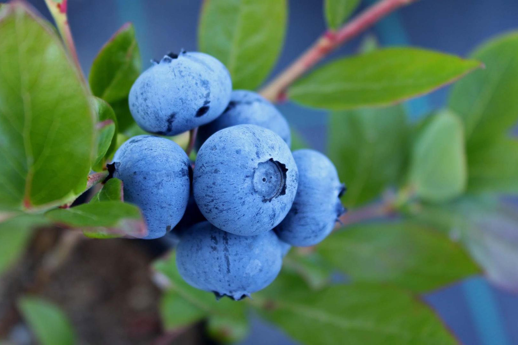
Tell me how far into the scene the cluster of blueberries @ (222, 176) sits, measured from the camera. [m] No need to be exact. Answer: 0.09 m
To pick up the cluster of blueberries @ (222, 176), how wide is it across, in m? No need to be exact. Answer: 0.03 m
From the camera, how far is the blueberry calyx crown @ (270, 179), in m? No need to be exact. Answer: 0.09 m
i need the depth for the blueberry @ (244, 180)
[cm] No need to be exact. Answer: 9 cm
